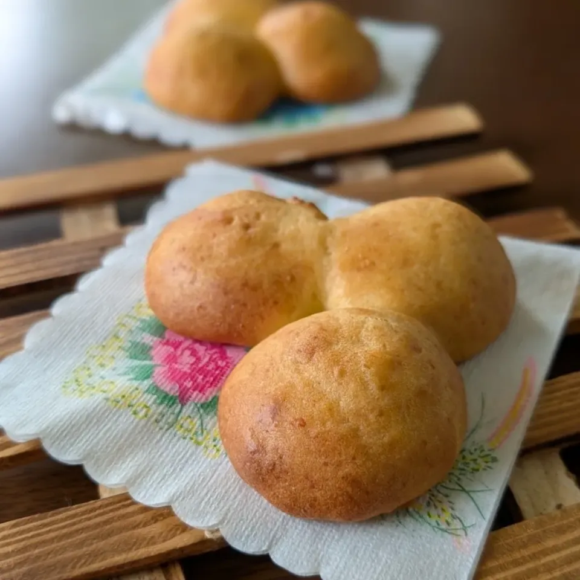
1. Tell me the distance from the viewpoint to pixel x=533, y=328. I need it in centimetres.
30.5
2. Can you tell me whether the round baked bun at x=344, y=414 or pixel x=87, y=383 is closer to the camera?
round baked bun at x=344, y=414
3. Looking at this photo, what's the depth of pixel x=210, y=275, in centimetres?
28.2
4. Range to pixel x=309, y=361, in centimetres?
25.4
